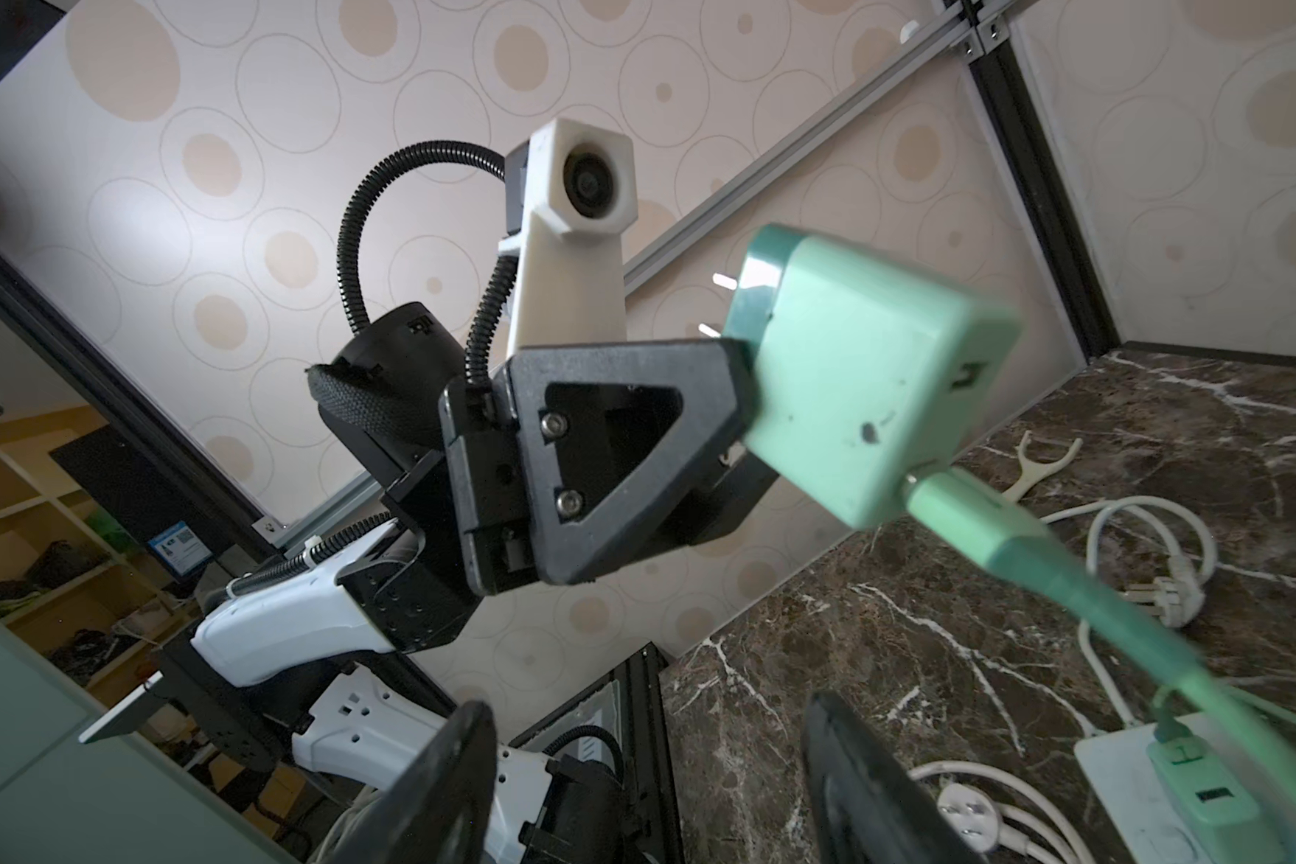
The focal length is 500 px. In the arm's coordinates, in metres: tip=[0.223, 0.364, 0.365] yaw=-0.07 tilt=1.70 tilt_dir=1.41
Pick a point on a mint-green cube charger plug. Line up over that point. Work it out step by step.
Mint-green cube charger plug: pixel (876, 348)
Spot straight below the gripper: below the picture
Offset right in the picture ≈ 0.067 m
Offset up in the picture ≈ 0.004 m
Picture right, in the arm's axes = (cos(yaw), sin(yaw)) = (cos(-0.07), sin(-0.07)) = (0.998, -0.070)
Picture up, in the arm's axes = (-sin(yaw), cos(yaw)) = (0.070, 0.998)
Move = offset right * picture right + offset up * picture up = 0.067 * (0.998, -0.070) + 0.004 * (0.070, 0.998) = (0.067, -0.001) m
Goal = tip + move = (0.223, 0.364) + (0.067, -0.001) = (0.290, 0.363) m
Distance to move = sqrt(0.067^2 + (-0.001)^2) = 0.067 m
Already lined up (within 0.02 m)? 0.067 >= 0.02, so no
